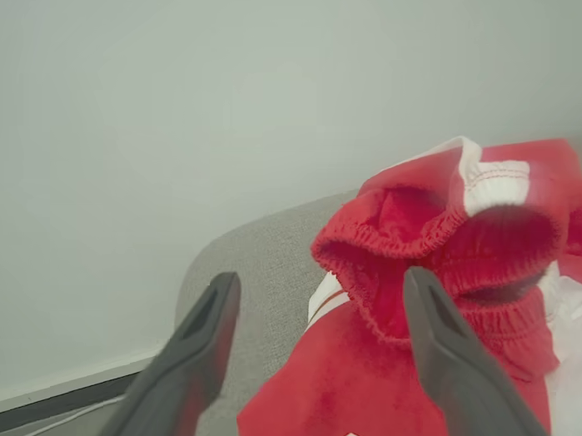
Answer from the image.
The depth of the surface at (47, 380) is 67.0 cm.
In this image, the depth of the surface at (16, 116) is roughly 45.9 cm.
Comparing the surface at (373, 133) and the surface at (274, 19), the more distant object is the surface at (373, 133).
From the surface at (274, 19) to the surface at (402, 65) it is 18.1 cm.
